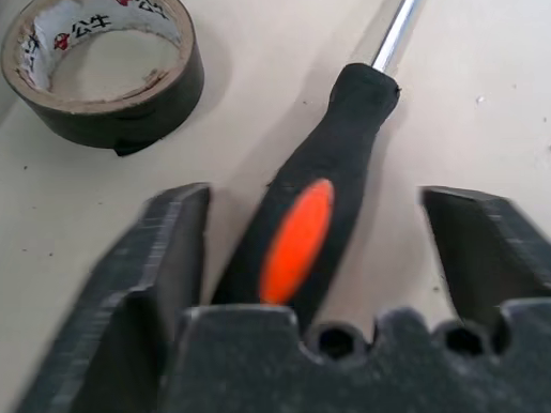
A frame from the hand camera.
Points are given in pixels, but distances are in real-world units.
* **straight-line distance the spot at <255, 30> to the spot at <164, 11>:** 1.1 inches
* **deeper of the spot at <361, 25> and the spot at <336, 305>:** the spot at <361, 25>
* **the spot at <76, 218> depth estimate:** 4.3 inches
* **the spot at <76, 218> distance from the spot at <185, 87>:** 1.8 inches
